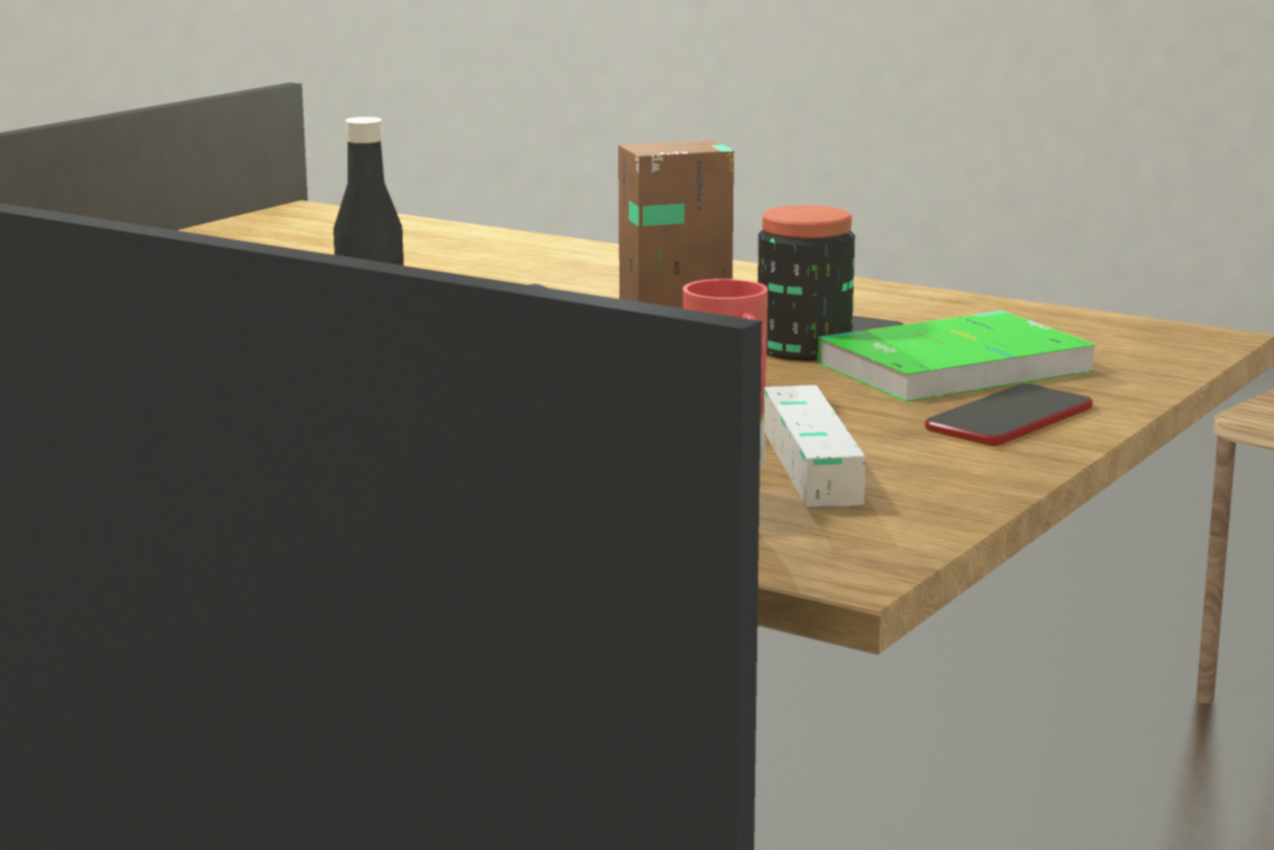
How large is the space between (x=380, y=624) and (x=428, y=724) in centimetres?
6.9

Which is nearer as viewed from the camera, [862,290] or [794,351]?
[794,351]

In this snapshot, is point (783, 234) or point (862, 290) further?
point (862, 290)

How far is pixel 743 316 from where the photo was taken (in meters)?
1.733

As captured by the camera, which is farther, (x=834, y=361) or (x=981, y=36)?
(x=981, y=36)

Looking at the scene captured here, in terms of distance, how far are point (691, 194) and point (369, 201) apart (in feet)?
1.135

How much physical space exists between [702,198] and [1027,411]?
423 mm

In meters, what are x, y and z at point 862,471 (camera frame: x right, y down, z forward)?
(0.164, 0.034, 1.523)

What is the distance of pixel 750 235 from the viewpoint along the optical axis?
502.0 centimetres

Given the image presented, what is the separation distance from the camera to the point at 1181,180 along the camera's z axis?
5.027m

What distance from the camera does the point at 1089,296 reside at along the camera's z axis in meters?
5.102

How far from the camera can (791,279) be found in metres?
1.884

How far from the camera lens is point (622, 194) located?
2022mm

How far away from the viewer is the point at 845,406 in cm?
177.2

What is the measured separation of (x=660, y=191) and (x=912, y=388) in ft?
1.126

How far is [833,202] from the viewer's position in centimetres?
500.5

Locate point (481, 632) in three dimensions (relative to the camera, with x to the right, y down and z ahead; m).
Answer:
(-0.094, 0.125, 1.265)
